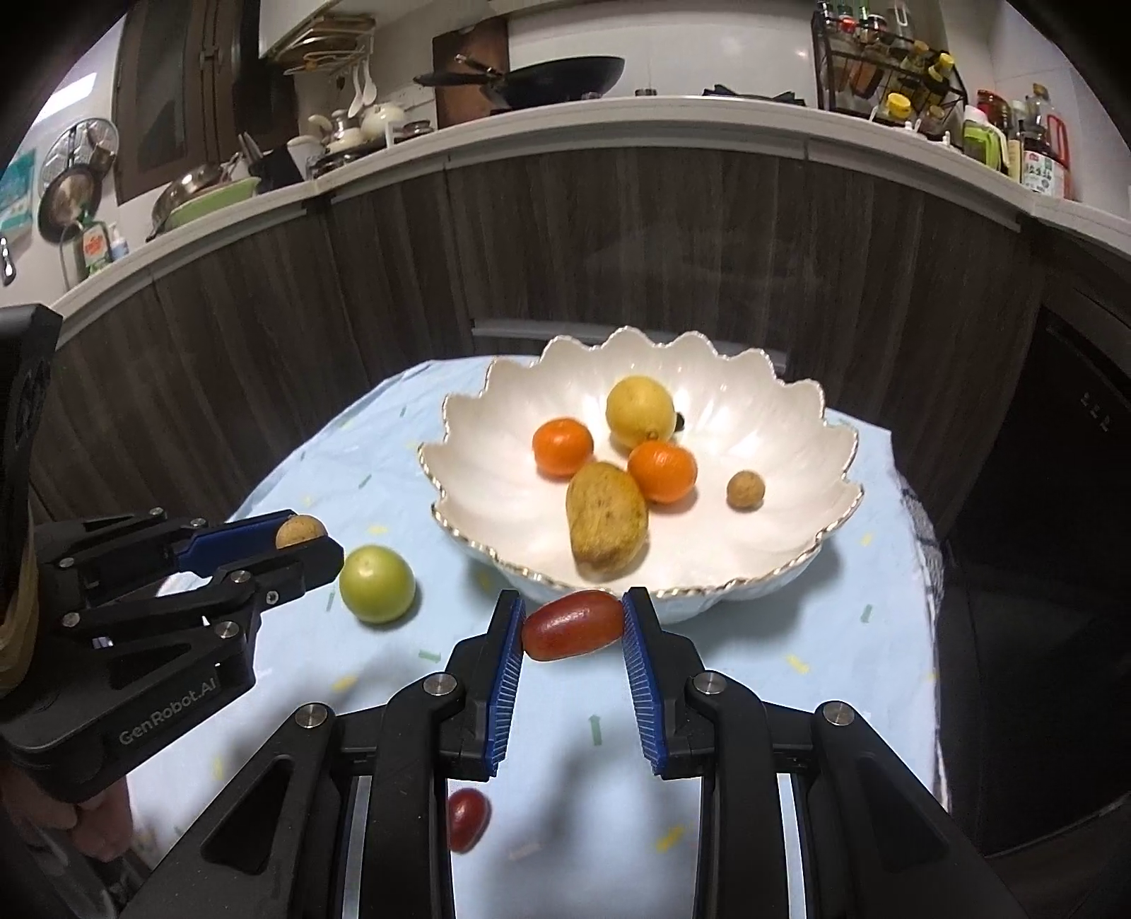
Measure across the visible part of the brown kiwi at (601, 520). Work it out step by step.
Real size ≈ 4.7 cm
Endpoints: (568, 525), (648, 513)
Size in the image = √((648 − 568)² + (525 − 513)²) = 81 px
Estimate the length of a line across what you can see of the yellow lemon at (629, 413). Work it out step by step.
Real size ≈ 5.2 cm
Endpoints: (606, 421), (672, 400)
Size in the image = √((672 − 606)² + (421 − 400)²) = 69 px
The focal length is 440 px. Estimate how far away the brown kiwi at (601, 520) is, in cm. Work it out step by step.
Depth = focal length × real size ÷ size in the image = 440 × 4.7 ÷ 81 = 25.5 cm
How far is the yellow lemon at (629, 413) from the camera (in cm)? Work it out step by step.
Depth = focal length × real size ÷ size in the image = 440 × 5.2 ÷ 69 = 33.2 cm
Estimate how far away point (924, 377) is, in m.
0.501
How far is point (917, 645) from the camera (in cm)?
18.1
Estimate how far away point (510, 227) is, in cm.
64.2
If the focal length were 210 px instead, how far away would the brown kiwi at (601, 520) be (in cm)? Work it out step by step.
Depth = focal length × real size ÷ size in the image = 210 × 4.7 ÷ 81 = 12.2 cm
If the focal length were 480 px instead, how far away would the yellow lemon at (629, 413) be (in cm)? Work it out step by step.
Depth = focal length × real size ÷ size in the image = 480 × 5.2 ÷ 69 = 36.2 cm
